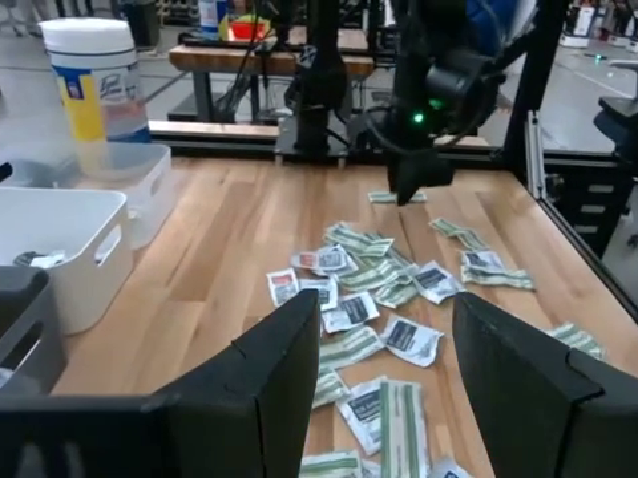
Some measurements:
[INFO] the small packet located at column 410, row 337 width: 5.1 cm
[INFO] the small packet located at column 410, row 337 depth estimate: 40.5 cm
